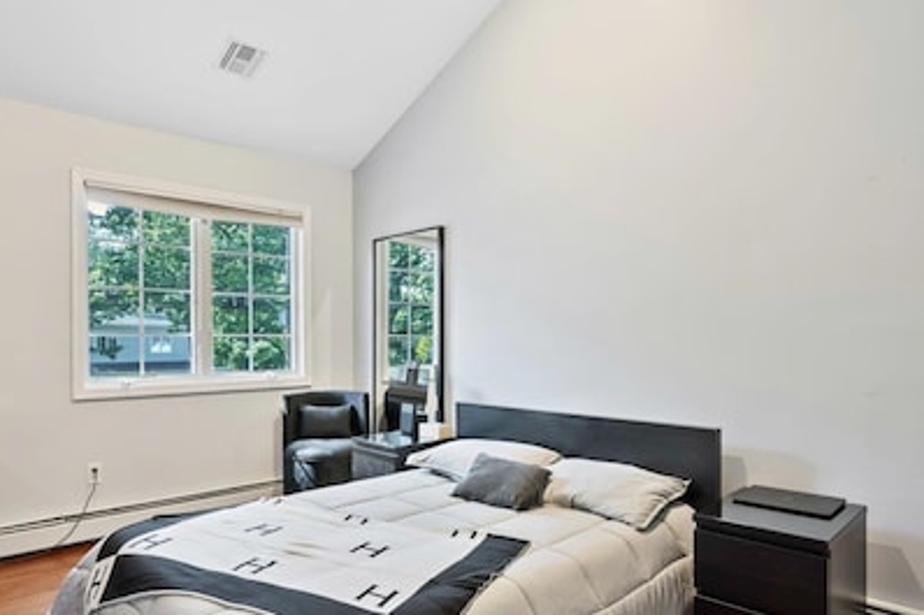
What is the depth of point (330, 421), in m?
4.426
